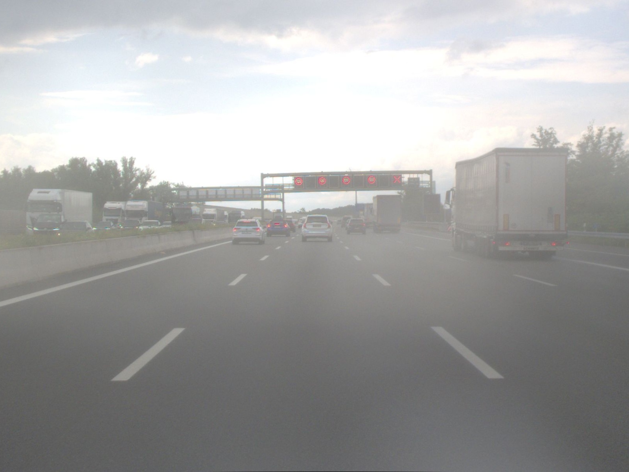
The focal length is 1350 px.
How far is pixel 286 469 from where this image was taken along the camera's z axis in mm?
8132

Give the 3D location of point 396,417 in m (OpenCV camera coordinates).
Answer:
(0.62, 1.36, 10.20)

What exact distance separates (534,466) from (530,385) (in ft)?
13.0

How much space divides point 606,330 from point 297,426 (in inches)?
358

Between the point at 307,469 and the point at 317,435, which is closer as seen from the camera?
the point at 307,469

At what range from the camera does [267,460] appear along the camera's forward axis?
8387 millimetres

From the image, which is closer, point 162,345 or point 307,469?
point 307,469

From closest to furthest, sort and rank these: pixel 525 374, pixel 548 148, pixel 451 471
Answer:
pixel 451 471 → pixel 525 374 → pixel 548 148

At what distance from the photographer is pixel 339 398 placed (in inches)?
447

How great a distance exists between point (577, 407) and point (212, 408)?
9.59ft

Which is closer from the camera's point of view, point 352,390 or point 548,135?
point 352,390

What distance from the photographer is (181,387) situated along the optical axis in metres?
12.0

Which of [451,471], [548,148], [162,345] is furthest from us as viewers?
[548,148]

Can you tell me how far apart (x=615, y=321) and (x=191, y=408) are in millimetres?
10526

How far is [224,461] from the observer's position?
833 centimetres

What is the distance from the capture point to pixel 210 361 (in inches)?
551

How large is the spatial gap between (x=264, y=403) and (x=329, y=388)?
108 cm

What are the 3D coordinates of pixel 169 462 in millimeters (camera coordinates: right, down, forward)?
(-891, 1380, 8269)

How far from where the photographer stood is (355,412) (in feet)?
34.5

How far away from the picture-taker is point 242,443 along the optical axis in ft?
29.8

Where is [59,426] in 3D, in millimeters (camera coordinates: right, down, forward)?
(-1864, 1383, 9859)

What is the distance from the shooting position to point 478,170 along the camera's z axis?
46.7m

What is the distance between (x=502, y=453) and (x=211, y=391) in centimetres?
358
